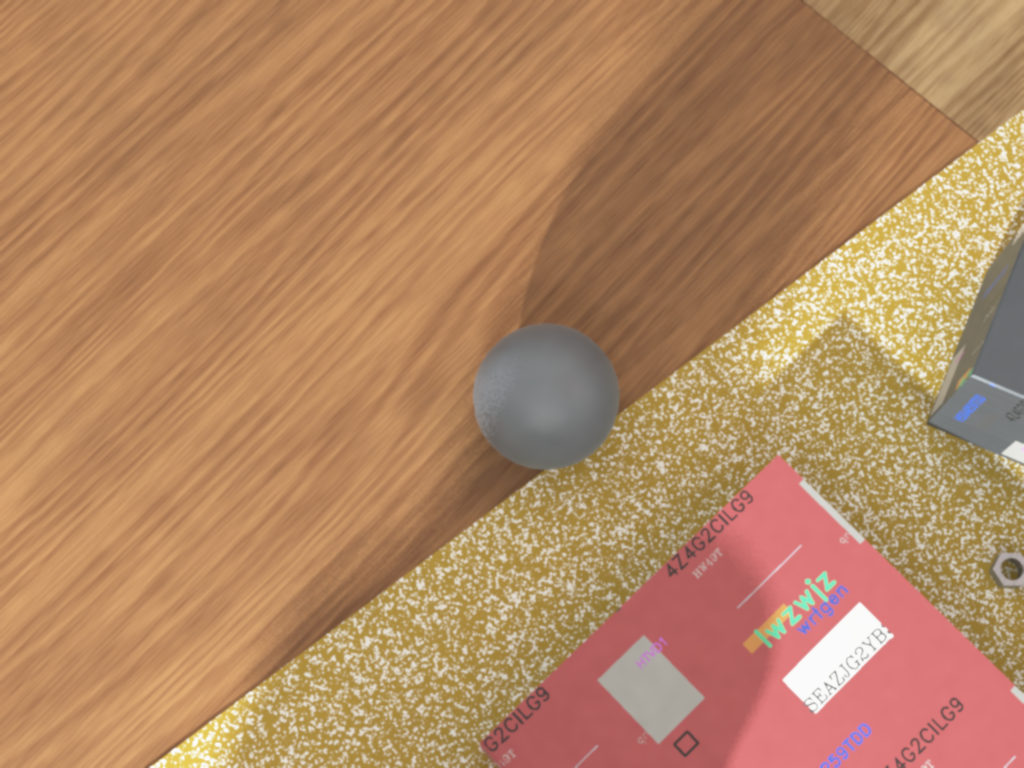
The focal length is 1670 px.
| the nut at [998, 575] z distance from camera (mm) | 649 |
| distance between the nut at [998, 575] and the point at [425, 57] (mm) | 321 |
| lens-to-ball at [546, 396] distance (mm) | 619 |
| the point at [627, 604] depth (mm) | 622 |
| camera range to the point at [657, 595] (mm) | 623 |
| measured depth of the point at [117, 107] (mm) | 715 |
